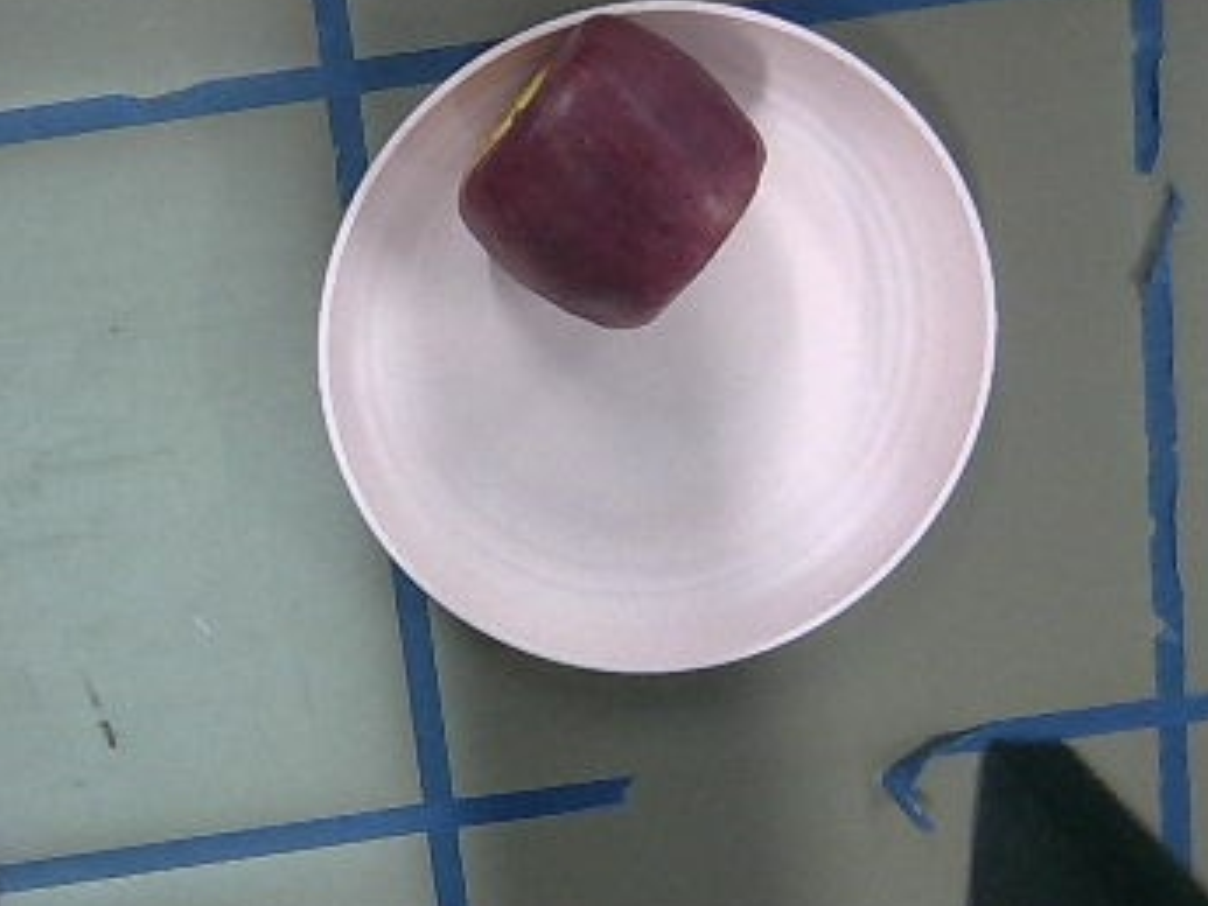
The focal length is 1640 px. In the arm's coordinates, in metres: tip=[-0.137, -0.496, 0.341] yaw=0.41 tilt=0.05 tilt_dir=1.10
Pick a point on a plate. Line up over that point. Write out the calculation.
Plate: at (681, 470)
Where the gripper would land: (384, 325)
Gap right in the picture: about 0.090 m
Gap up in the picture: about -0.047 m
Picture right, in the arm's axes = (cos(yaw), sin(yaw)) = (cos(0.41), sin(0.41)) = (0.917, 0.399)
Picture up, in the arm's axes = (-sin(yaw), cos(yaw)) = (-0.399, 0.917)
Move = gap right * picture right + gap up * picture up = 0.090 * (0.917, 0.399) + (-0.047) * (-0.399, 0.917) = (0.101, -0.007) m
Target = tip + move = (-0.137, -0.496) + (0.101, -0.007) = (-0.036, -0.503) m
Distance to move = sqrt(0.101^2 + (-0.007)^2) = 0.101 m
Lined up already (within 0.02 m)? 0.101 >= 0.02, so no
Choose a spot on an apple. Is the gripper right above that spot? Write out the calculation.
Apple: at (618, 169)
Where the gripper would land: (384, 325)
Gap right in the picture: about 0.057 m
Gap up in the picture: about 0.048 m
Picture right, in the arm's axes = (cos(yaw), sin(yaw)) = (cos(0.41), sin(0.41)) = (0.917, 0.399)
Picture up, in the arm's axes = (-sin(yaw), cos(yaw)) = (-0.399, 0.917)
Move = gap right * picture right + gap up * picture up = 0.057 * (0.917, 0.399) + 0.048 * (-0.399, 0.917) = (0.033, 0.067) m
Target = tip + move = (-0.137, -0.496) + (0.033, 0.067) = (-0.104, -0.429) m
Distance to move = sqrt(0.033^2 + 0.067^2) = 0.075 m
Lined up (within 0.02 m)? 0.075 >= 0.02, so no
